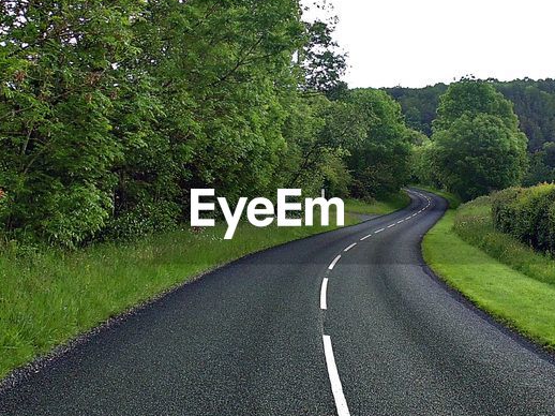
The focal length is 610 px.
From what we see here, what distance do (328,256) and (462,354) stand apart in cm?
1387

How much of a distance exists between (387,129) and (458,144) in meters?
8.80

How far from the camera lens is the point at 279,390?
22.7 ft

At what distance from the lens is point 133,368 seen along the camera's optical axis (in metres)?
7.82

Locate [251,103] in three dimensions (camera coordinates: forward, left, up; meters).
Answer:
(21.49, 0.78, 3.62)

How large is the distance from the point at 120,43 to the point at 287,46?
9379 mm

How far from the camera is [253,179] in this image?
28.7 metres

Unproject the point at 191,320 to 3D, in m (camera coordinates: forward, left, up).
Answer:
(10.82, 1.41, -1.93)

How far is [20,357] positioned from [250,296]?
19.9 feet

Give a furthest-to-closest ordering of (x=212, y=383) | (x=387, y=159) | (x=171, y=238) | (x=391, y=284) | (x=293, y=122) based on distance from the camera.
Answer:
1. (x=387, y=159)
2. (x=293, y=122)
3. (x=171, y=238)
4. (x=391, y=284)
5. (x=212, y=383)

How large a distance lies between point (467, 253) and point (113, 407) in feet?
65.5

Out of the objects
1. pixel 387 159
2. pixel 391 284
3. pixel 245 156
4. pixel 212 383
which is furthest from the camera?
pixel 387 159

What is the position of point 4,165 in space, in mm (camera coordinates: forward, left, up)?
(14137, 5762, 915)

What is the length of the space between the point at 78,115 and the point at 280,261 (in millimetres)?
9528

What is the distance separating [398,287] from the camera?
15.1 meters

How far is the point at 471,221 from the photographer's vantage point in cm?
3342

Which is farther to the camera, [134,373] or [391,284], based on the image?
[391,284]

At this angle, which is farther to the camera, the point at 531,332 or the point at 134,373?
the point at 531,332

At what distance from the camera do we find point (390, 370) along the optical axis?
7782 mm

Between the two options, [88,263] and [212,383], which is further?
[88,263]

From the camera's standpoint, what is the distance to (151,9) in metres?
17.7

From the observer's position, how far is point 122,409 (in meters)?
6.33

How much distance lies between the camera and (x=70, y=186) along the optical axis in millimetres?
14108
